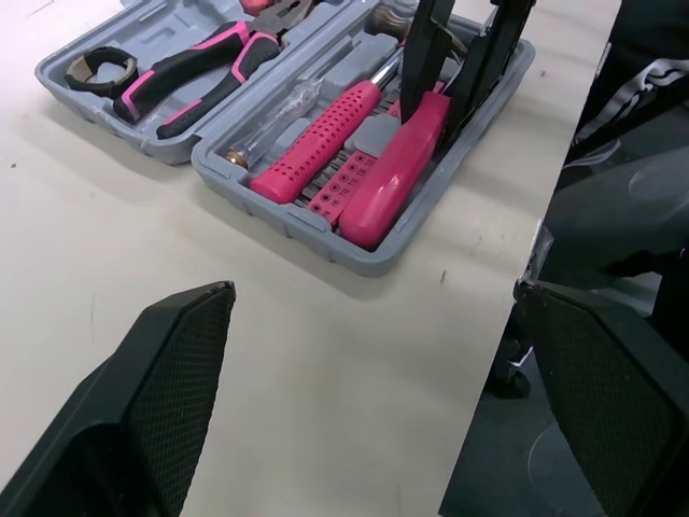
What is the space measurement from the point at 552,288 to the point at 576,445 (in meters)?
0.032

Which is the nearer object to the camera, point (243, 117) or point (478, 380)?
point (478, 380)

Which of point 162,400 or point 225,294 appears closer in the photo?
point 162,400

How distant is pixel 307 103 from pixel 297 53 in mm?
45

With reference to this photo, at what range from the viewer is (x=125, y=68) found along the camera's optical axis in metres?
0.263

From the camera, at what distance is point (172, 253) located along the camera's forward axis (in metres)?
0.207

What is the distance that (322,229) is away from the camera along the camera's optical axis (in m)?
0.185

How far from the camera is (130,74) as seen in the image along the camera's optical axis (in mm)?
252

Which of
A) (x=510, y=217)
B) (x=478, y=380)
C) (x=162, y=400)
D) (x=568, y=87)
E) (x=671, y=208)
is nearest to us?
(x=162, y=400)

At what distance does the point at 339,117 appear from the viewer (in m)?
0.226

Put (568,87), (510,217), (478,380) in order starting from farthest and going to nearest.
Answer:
(568,87), (510,217), (478,380)

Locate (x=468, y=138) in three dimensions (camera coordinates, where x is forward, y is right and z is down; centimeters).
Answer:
(22.2, 6.5, -6.3)

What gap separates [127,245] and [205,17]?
0.180 m

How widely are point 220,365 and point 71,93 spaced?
0.753 ft

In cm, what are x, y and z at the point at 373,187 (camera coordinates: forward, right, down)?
(19.4, 1.2, -3.2)

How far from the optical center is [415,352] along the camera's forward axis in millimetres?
179

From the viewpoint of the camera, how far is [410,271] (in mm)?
197

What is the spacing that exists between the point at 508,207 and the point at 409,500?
144 millimetres

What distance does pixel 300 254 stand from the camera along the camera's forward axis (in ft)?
0.666

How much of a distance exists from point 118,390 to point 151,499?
0.018 m

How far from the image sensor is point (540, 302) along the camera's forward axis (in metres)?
0.092

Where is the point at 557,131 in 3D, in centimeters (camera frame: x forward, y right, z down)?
(24.1, 12.2, -7.3)
